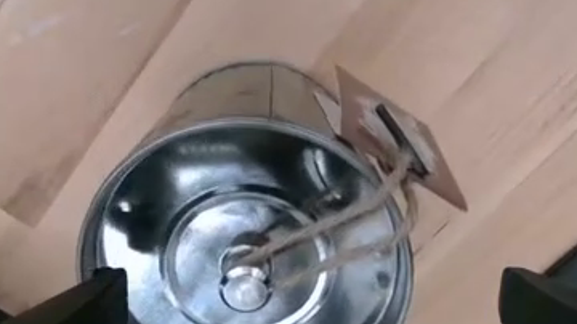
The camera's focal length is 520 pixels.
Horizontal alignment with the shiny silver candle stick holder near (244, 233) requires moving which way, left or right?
Left
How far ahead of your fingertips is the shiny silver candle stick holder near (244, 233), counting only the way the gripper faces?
15 millimetres
